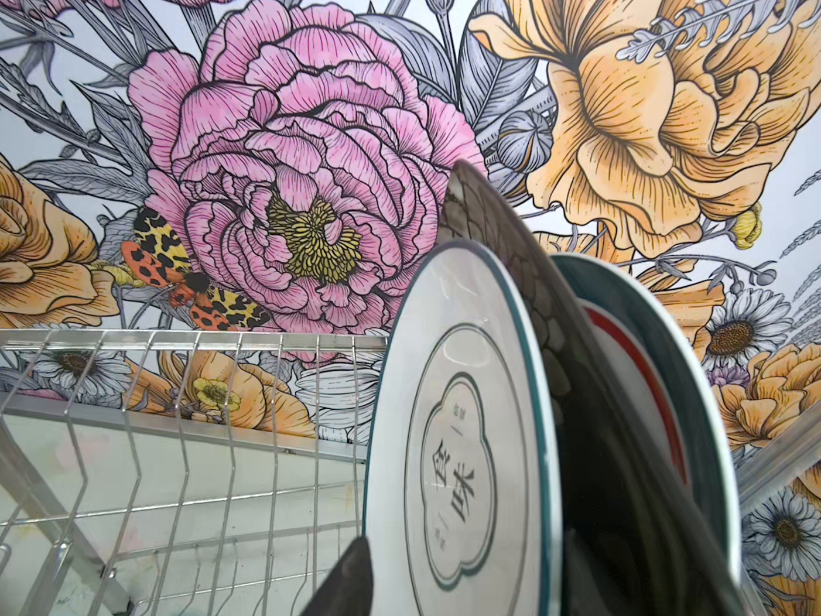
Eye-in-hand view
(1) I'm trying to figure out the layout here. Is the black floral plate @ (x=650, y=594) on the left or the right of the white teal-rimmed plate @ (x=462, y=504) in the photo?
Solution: right
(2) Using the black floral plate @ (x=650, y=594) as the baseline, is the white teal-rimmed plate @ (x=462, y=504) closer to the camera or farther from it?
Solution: farther
